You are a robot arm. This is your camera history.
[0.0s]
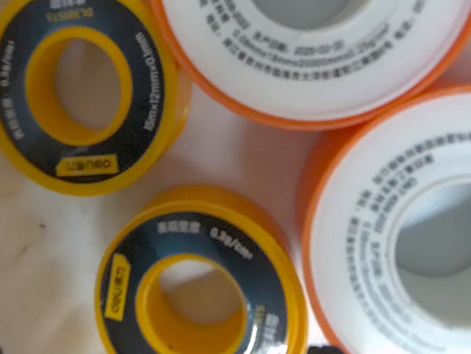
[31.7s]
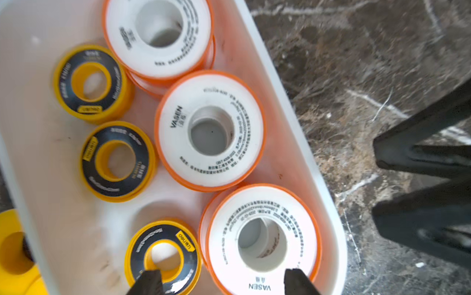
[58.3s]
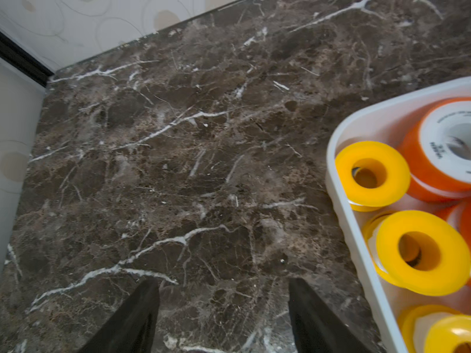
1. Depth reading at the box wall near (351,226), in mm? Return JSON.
{"value_mm": 159}
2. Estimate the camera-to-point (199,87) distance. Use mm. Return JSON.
{"value_mm": 316}
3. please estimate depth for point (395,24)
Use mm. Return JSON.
{"value_mm": 278}
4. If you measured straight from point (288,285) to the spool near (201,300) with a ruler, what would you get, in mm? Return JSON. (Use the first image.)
{"value_mm": 32}
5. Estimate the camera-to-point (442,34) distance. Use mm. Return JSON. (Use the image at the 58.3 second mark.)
{"value_mm": 261}
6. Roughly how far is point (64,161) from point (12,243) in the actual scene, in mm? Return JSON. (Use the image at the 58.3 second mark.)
{"value_mm": 145}
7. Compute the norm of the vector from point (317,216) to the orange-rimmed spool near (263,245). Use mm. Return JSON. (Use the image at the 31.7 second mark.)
{"value_mm": 48}
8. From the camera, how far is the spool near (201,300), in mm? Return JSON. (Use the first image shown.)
{"value_mm": 149}
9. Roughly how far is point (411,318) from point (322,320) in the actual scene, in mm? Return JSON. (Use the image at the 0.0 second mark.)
{"value_mm": 20}
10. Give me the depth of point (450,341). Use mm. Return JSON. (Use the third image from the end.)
{"value_mm": 125}
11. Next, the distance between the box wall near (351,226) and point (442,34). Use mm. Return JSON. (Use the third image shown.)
{"value_mm": 276}
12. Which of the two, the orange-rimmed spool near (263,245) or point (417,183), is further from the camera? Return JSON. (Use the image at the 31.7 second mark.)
{"value": "point (417,183)"}
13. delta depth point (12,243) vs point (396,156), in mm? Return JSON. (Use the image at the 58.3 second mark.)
{"value_mm": 117}
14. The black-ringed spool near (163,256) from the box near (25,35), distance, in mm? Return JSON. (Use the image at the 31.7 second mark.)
{"value_mm": 172}
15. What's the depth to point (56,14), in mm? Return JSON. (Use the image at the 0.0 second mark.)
{"value_mm": 112}
